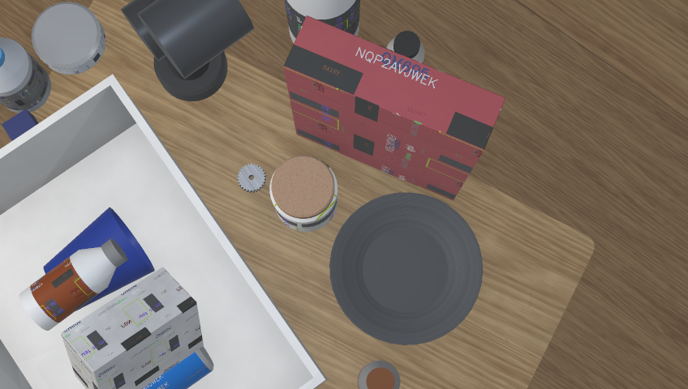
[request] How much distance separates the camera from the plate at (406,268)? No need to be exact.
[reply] About 1.3 m.
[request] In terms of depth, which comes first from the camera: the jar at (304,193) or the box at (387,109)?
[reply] The box.
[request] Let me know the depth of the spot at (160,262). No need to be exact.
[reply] About 1.3 m.
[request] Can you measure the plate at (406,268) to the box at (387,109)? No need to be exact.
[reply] About 0.3 m.
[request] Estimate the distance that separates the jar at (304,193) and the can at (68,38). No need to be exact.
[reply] About 0.4 m.
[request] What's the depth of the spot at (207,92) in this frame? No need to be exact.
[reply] About 1.3 m.
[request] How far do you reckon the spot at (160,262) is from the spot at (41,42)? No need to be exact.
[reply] About 0.3 m.
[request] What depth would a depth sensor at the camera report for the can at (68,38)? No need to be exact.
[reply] About 1.3 m.
